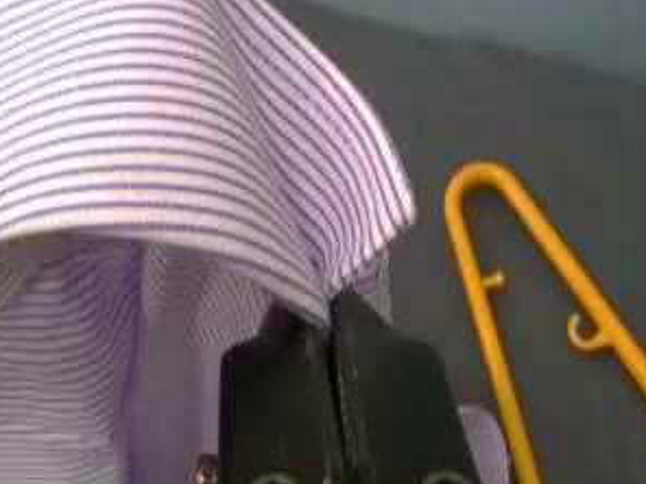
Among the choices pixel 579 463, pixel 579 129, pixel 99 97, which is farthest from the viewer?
pixel 579 129

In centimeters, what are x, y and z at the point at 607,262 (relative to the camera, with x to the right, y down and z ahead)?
(18.1, 1.1, 48.2)

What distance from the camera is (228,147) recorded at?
4.33 inches

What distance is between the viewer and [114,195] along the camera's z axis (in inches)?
4.00

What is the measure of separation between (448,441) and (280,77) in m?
0.057

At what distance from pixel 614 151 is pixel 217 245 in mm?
490

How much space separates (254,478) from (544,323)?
38.6 centimetres

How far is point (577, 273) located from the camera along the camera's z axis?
1.502 feet

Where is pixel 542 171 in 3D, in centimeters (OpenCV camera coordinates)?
(15.4, -3.6, 53.3)

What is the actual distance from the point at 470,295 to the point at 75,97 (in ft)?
1.230

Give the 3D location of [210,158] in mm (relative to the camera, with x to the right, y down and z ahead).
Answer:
(-17, -9, 107)

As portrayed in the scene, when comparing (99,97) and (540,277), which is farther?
(540,277)

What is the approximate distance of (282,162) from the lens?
5.06 inches

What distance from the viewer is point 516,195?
0.487 meters

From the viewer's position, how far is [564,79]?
592mm

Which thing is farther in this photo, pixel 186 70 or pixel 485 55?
pixel 485 55

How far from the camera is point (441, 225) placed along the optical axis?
0.503 metres

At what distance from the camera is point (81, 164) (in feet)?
0.337

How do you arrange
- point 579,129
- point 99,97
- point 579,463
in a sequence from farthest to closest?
point 579,129, point 579,463, point 99,97

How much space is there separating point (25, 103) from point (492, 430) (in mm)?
349

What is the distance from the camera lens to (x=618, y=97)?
0.575 meters

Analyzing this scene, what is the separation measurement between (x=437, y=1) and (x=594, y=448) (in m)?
0.322

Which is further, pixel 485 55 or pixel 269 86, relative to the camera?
pixel 485 55
